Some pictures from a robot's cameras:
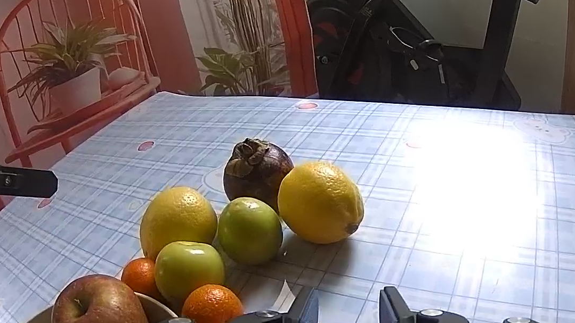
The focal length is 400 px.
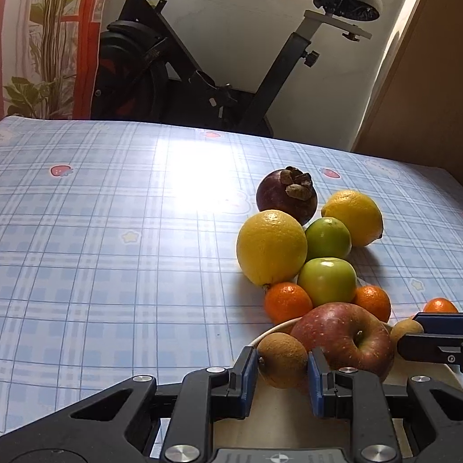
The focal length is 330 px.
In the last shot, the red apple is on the right.
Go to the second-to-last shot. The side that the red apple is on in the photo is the left.
